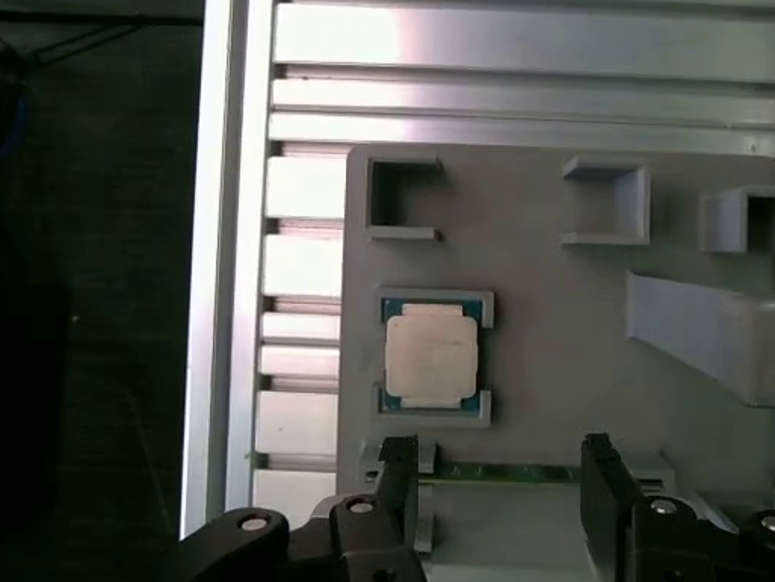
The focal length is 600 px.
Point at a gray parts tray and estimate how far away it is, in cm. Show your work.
Location: (562, 374)
Edges: (554, 463), (564, 150)
Span in pixels = sqrt((564 - 554)^2 + (463 - 150)^2) = 313 px
True span: about 15.5 cm
Distance from the camera = focal length * true span / span in pixels = 600 * 15.5 / 313 = 29.7 cm
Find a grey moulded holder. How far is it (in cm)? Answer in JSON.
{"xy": [744, 219], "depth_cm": 26.0}
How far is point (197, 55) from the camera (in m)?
1.162
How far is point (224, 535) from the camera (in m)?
0.098
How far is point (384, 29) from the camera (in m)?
0.309
